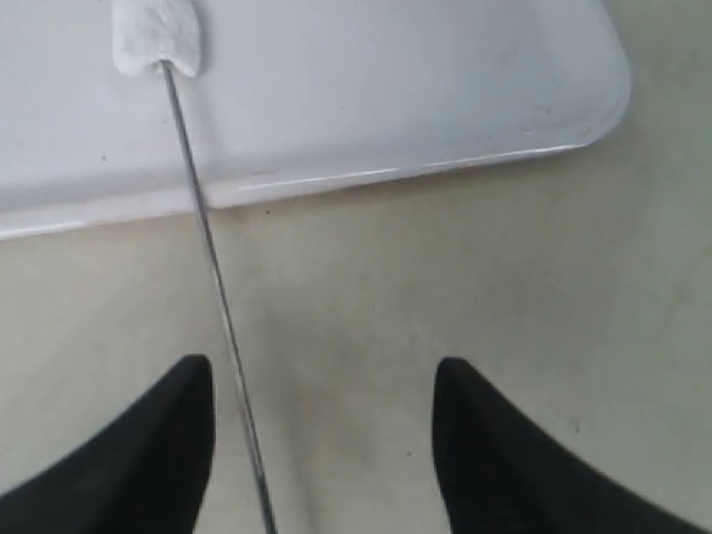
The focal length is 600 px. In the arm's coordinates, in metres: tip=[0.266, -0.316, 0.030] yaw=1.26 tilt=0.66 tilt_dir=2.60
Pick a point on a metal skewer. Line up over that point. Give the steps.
Metal skewer: at (244, 405)
Where the gripper would land: (300, 402)
Gap right in the image ≈ -0.015 m
Gap up in the image ≈ 0.000 m
Image right, in the arm's axes = (cos(yaw), sin(yaw)) = (cos(1.26), sin(1.26)) = (0.306, 0.952)
Image up, in the arm's axes = (-sin(yaw), cos(yaw)) = (-0.952, 0.306)
Move = gap right · image right + gap up · image up = -0.015 · (0.306, 0.952) + 0.000 · (-0.952, 0.306) = (-0.005, -0.014) m
Target = tip + move = (0.266, -0.316) + (-0.005, -0.014) = (0.261, -0.330) m
Length of the move = √((-0.005)² + (-0.014)²) = 0.015 m
Lined up to begin with (within 0.02 m)? 0.015 < 0.02, so yes
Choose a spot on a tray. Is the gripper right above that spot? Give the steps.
Tray: at (344, 79)
Where the gripper would land: (300, 402)
Gap right in the image ≈ 0.013 m
Gap up in the image ≈ 0.097 m
Image right, in the arm's axes = (cos(yaw), sin(yaw)) = (cos(1.26), sin(1.26)) = (0.306, 0.952)
Image up, in the arm's axes = (-sin(yaw), cos(yaw)) = (-0.952, 0.306)
Move = gap right · image right + gap up · image up = 0.013 · (0.306, 0.952) + 0.097 · (-0.952, 0.306) = (-0.088, 0.042) m
Target = tip + move = (0.266, -0.316) + (-0.088, 0.042) = (0.178, -0.274) m
Length of the move = √((-0.088)² + 0.042²) = 0.098 m
Lined up (within 0.02 m)? 0.098 ≥ 0.02, so no
